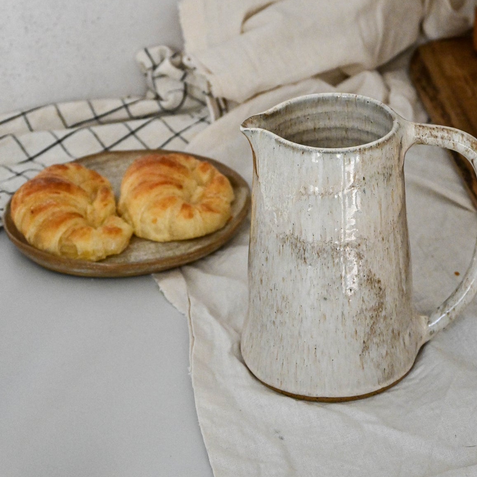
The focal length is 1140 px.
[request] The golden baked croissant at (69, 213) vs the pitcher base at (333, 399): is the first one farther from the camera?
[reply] yes
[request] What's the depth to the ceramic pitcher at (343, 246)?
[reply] about 694 mm
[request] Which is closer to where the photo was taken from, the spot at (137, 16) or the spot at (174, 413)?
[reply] the spot at (174, 413)
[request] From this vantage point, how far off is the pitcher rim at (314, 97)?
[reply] about 740 mm
